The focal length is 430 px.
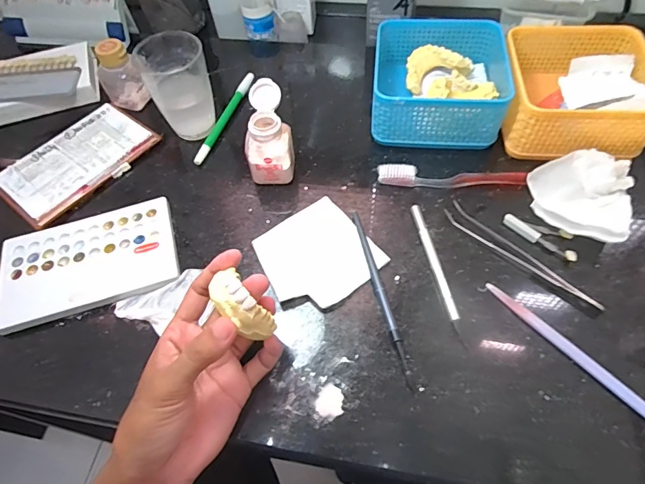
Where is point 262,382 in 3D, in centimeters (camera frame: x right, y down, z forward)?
(-4.6, 10.8, 32.7)

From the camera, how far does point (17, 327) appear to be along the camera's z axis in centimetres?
35.7

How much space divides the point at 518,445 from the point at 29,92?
0.599 meters

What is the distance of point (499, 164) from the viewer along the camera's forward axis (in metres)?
0.435

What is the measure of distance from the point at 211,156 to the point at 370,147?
0.564ft

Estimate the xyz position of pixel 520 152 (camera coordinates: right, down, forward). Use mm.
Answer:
(197, -89, 424)

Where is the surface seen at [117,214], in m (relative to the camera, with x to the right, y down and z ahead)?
(-0.198, -0.026, 0.410)

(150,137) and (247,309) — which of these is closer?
(247,309)

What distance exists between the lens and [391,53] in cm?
48.2

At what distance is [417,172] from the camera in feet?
1.389

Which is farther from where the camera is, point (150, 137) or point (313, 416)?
point (150, 137)

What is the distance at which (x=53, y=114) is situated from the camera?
522 mm

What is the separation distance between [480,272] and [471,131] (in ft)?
0.483

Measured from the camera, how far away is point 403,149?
0.451m

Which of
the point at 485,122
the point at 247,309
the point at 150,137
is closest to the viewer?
the point at 247,309

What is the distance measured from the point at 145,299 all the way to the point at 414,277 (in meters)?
0.233

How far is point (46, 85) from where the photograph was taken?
0.499m

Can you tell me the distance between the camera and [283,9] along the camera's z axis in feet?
1.851

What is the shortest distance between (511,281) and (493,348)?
64 mm

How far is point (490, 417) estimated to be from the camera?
30.7cm

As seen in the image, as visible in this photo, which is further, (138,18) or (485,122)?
(138,18)

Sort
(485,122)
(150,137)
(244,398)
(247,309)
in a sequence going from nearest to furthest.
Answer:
1. (247,309)
2. (244,398)
3. (485,122)
4. (150,137)

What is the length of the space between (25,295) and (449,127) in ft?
1.377
